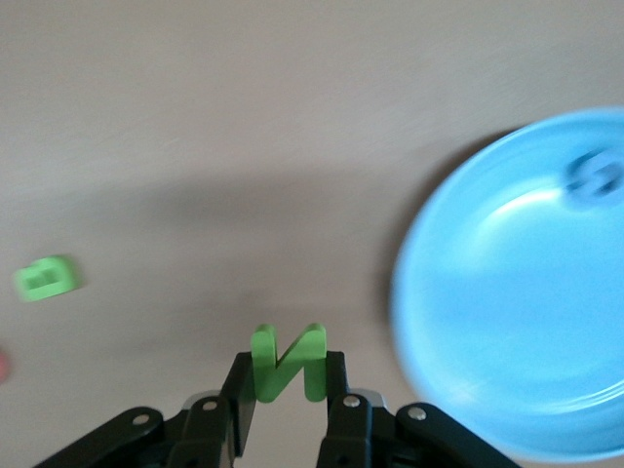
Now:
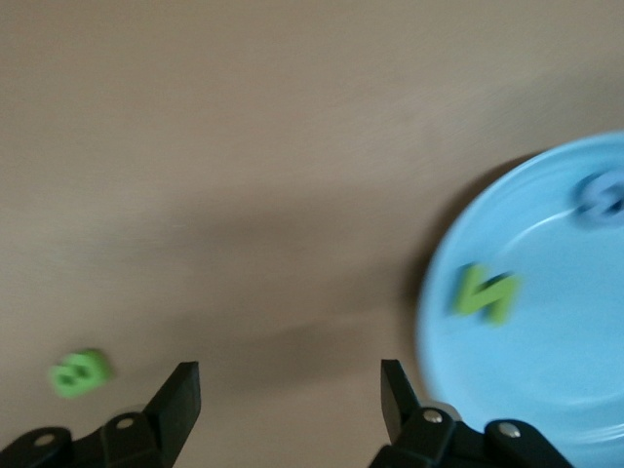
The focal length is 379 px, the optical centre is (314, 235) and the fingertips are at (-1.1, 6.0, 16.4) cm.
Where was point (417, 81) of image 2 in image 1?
[435, 33]
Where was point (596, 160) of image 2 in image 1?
[595, 137]
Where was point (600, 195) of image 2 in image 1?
[593, 174]
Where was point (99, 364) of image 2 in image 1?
[69, 269]
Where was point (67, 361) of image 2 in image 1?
[36, 264]
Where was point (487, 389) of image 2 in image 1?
[451, 355]
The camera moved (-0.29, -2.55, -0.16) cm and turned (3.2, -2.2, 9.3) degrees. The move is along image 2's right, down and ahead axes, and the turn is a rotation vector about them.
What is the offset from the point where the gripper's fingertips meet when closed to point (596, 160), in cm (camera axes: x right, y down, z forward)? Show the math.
Match in image 1: (595, 137)
Lens distortion: small
Without the rotation = (595, 137) rotated by (-3.2, 2.2, -9.3) degrees = (595, 111)
Shift in y = 111 - 160 = -49 px
Pixels from centre = 111 - 235 = -124 px
Depth = (focal length * move down - pixels from centre * move ahead) / shift = (379 * (-2.55) - (-124) * (-0.16)) / (-49) = (-966.45 - 19.84) / (-49) = -986.29 / (-49) = 20.1 cm
Right of the camera ~ 15.2 cm
Down from the camera ~ -4.0 cm
From the fingertips = (right, down, depth) - fingertips = (15.2, -4.0, 20.1) - (-1.1, 6.0, 16.4) = (16.3, -10.0, 3.7) cm
Is that point where the fingertips would close? no
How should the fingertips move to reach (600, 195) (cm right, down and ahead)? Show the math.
Match in image 1: (593, 174)
Lens distortion: small
Without the rotation = (593, 174) rotated by (-3.2, 2.2, -9.3) degrees = (601, 148)
Shift in y = 148 - 195 = -47 px
Pixels from centre = 148 - 235 = -87 px
Depth = (focal length * move down - pixels from centre * move ahead) / shift = (379 * (-2.55) - (-87) * (-0.16)) / (-47) = (-966.45 - 13.92) / (-47) = -980.37 / (-47) = 20.9 cm
Right of the camera ~ 16.0 cm
Down from the camera ~ -2.2 cm
From the fingertips = (right, down, depth) - fingertips = (16.0, -2.2, 20.9) - (-1.1, 6.0, 16.4) = (17.1, -8.2, 4.5) cm
Is that point where the fingertips would close? no
